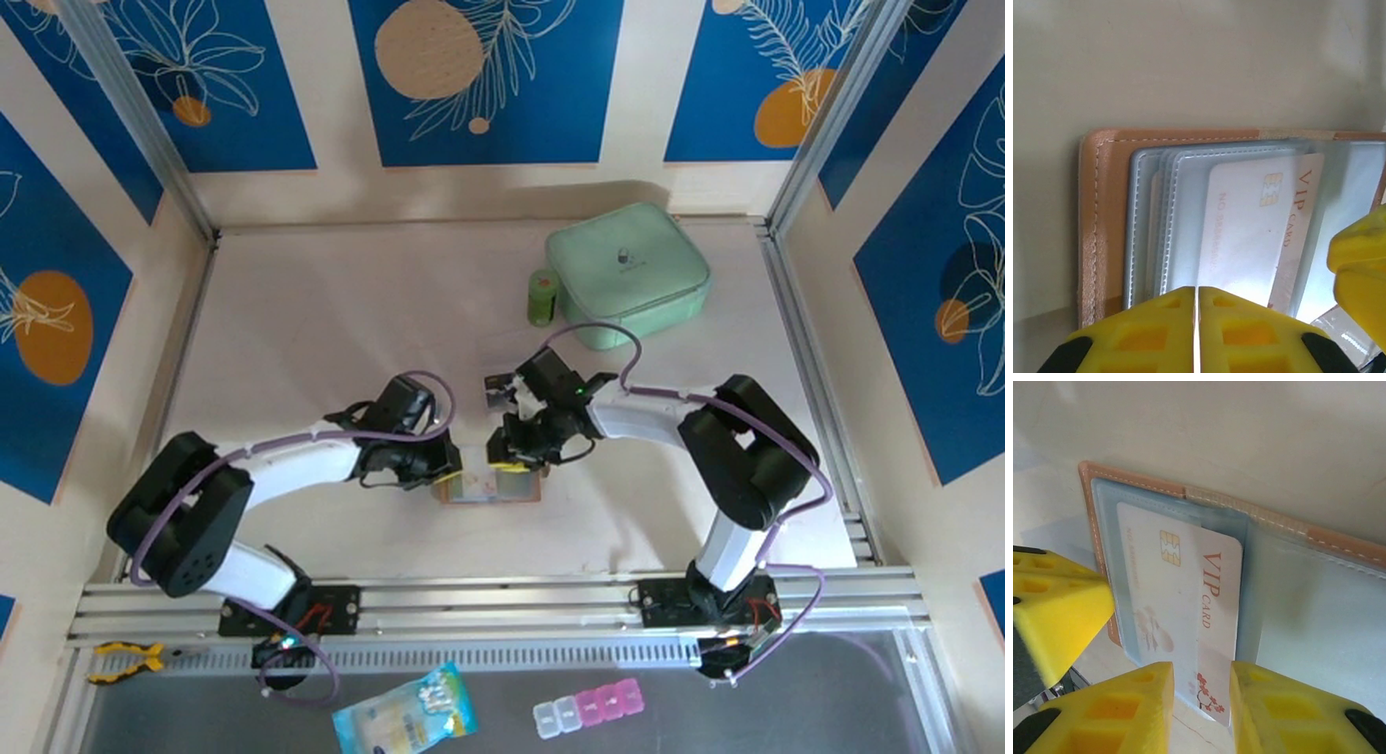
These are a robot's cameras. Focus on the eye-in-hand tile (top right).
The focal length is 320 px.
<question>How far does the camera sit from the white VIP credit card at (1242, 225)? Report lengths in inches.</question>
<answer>Approx. 4.1 inches</answer>
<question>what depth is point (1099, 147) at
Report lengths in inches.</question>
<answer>Approx. 2.9 inches</answer>
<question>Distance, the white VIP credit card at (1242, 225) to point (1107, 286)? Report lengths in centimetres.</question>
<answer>Approx. 4.7 centimetres</answer>
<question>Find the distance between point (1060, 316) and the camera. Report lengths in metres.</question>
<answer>Approx. 0.089 metres</answer>
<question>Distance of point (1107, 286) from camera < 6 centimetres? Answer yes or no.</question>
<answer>No</answer>
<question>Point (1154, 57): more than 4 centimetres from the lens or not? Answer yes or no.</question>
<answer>Yes</answer>
